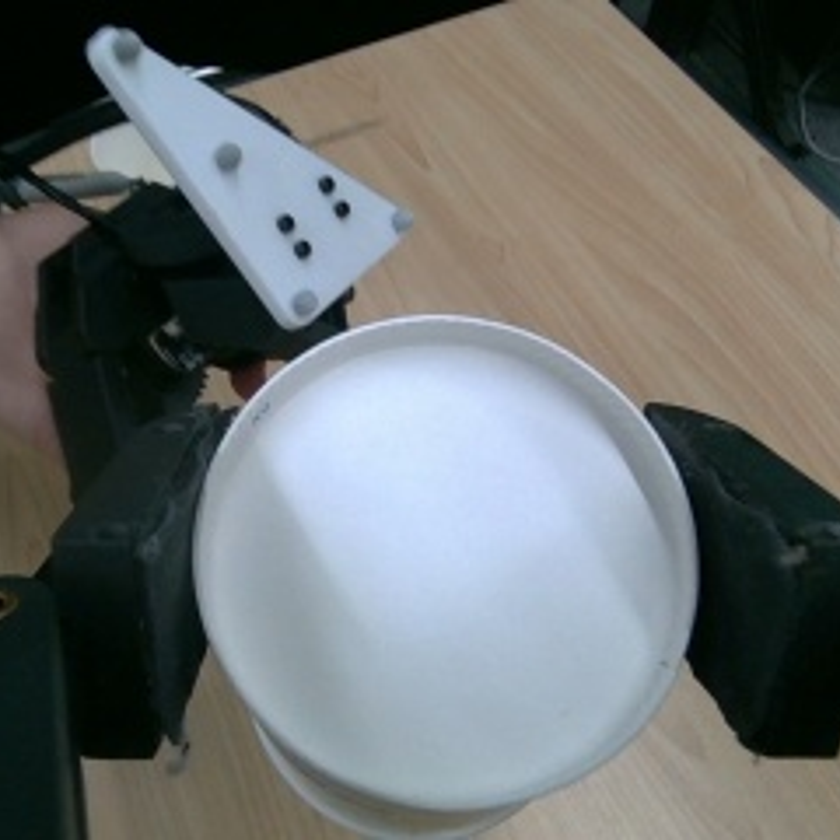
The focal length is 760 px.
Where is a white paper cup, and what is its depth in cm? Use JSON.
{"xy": [446, 533], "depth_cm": 8.3}
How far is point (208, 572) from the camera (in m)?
0.080
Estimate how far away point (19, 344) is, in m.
0.229
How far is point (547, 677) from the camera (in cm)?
7.7
